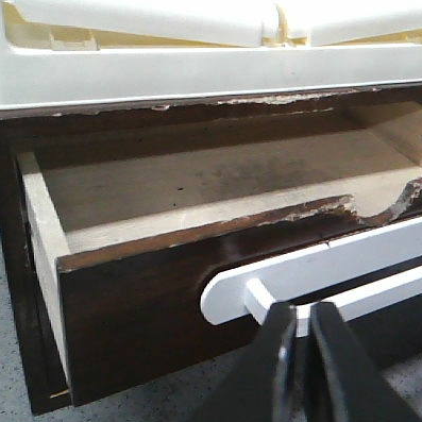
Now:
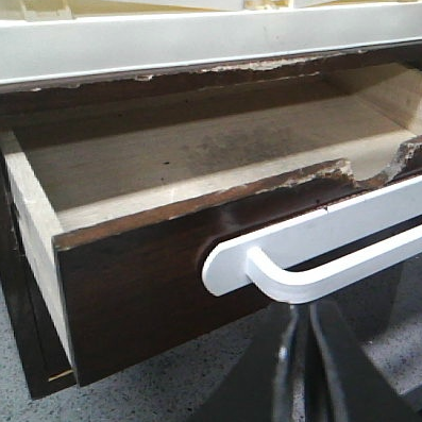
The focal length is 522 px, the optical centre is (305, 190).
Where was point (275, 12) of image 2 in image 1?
[293, 49]
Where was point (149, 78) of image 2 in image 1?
[166, 107]
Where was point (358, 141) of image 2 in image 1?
[367, 173]
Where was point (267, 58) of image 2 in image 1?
[282, 93]
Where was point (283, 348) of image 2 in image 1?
on the gripper
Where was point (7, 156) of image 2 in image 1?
[26, 176]
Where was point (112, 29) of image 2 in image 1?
[134, 61]
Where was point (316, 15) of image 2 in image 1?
[330, 51]
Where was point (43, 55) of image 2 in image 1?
[67, 84]
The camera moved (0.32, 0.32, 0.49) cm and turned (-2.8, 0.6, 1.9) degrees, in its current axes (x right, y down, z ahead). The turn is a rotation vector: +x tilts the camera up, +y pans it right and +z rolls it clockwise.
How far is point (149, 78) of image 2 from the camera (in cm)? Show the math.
Match in image 1: (166, 107)
Lens distortion: small
Without the rotation = (166, 107) rotated by (2.8, -0.6, -1.9) degrees = (156, 85)
Shift in x = 156 - 149 = 7 px, too small to triangulate
Estimated depth ≈ 27.9 cm
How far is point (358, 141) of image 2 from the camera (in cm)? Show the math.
Match in image 1: (367, 173)
Lens distortion: small
Without the rotation = (367, 173) rotated by (2.8, -0.6, -1.9) degrees = (361, 145)
Shift in y = 145 - 141 = 4 px, too small to triangulate
Estimated depth ≈ 42.6 cm
